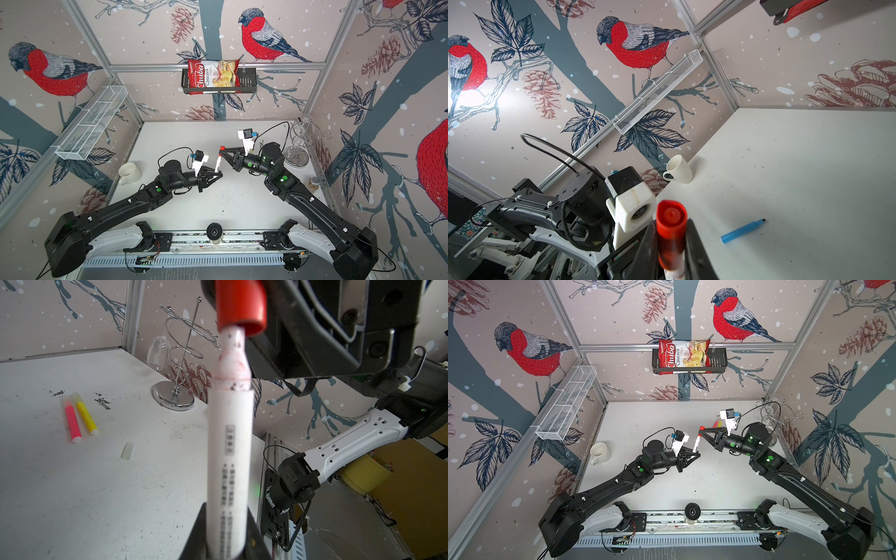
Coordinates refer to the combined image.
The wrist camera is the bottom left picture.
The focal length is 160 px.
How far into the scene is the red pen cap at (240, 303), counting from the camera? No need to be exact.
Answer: Maybe 2 in.
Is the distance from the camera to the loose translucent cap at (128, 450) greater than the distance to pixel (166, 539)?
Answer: Yes
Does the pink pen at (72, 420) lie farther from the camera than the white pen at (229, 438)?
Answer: Yes
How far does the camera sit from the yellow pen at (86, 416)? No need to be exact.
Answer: Roughly 15 in from the viewpoint.
